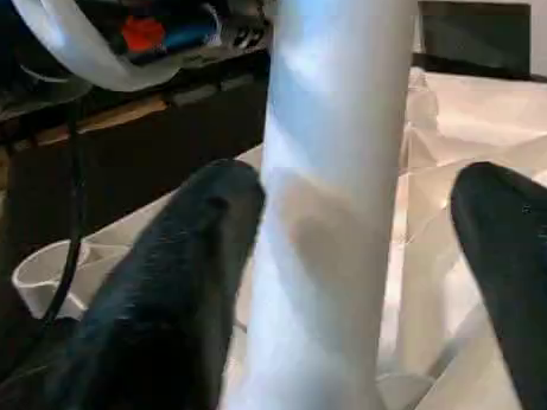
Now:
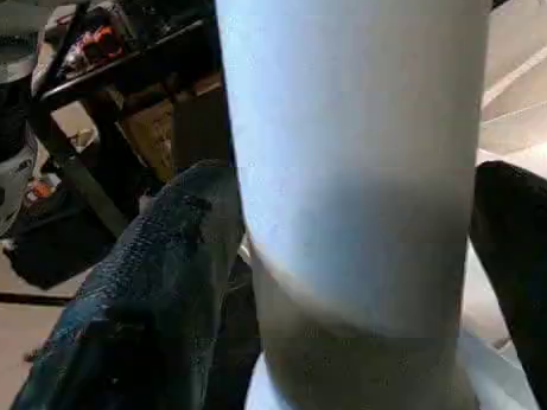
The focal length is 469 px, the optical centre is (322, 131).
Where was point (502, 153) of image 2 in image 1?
hidden
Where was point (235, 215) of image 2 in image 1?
on the gripper
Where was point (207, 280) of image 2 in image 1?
on the gripper
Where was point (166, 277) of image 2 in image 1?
on the gripper
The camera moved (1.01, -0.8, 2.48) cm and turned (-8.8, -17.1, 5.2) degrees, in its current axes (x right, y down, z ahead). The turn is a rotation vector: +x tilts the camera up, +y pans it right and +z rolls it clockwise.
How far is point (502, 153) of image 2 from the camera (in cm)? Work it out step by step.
Same point in image 1: hidden, so can't triangulate
Estimated depth: about 36.9 cm
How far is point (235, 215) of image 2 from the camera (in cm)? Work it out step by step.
Same point in image 1: it moves with the camera, so can't triangulate
Estimated depth: about 8.5 cm
